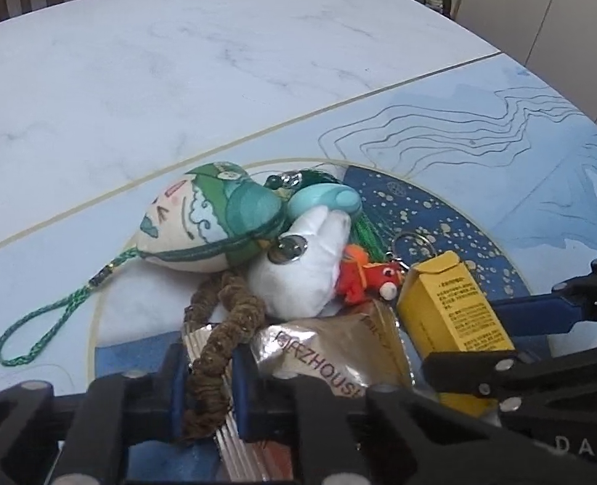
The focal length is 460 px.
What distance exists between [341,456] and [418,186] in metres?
0.243

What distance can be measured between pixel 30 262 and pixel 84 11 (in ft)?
1.020

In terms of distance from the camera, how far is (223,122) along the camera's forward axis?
295 mm

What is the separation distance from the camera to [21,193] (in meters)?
0.227

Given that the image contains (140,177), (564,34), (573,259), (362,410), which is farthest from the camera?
(564,34)

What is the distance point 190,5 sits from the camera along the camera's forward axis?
0.412 m

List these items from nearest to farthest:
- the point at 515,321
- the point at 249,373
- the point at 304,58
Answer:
the point at 249,373 < the point at 515,321 < the point at 304,58

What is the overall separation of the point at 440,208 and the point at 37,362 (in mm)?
241

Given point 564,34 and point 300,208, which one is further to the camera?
point 564,34

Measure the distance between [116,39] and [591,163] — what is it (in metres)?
0.452

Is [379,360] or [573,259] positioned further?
[573,259]

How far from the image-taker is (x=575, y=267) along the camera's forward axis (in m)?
0.276

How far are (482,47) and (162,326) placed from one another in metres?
0.482

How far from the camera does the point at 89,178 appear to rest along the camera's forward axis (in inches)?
9.59

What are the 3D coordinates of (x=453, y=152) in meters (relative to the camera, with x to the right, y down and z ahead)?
(0.116, -0.065, 0.324)

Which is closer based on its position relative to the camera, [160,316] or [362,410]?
[362,410]

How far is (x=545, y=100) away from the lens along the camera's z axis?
0.431 metres

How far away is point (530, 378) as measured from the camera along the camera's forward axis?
0.128m

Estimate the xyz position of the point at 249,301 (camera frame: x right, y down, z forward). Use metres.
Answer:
(-0.018, 0.022, 0.170)

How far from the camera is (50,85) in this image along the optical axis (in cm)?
29.5

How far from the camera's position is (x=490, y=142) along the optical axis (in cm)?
34.5

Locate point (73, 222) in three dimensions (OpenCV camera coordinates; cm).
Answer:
(-11.8, -1.1, 22.2)

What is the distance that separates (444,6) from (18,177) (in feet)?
4.391
